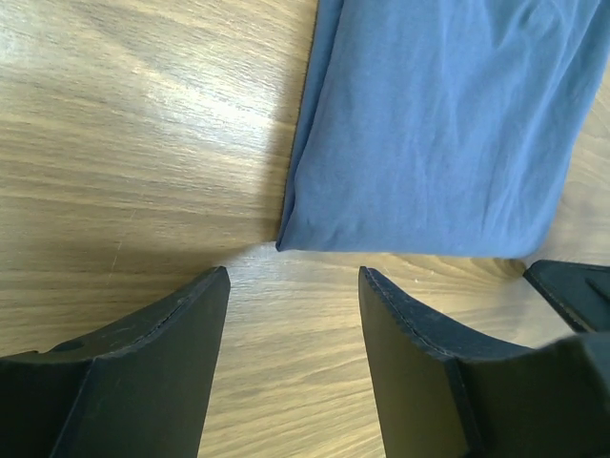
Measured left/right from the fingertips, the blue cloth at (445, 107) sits 80 millimetres to the right.
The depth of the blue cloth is 199 millimetres.
